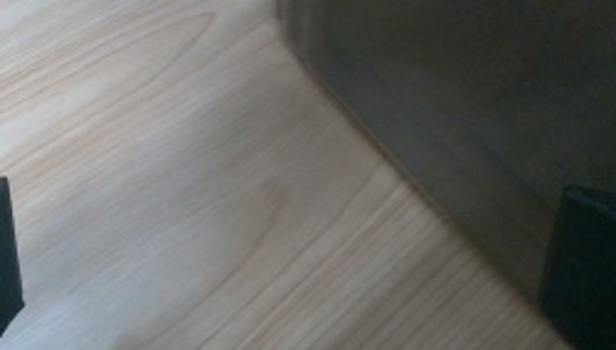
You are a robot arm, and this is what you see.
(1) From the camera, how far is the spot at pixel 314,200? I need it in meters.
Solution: roughly 0.147 meters
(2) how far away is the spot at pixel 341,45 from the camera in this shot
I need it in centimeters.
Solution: roughly 17.4 centimeters
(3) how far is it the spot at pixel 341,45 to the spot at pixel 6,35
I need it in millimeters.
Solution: roughly 107 millimeters
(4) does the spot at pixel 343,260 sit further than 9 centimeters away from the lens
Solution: yes
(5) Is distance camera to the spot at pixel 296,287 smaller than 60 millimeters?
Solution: no
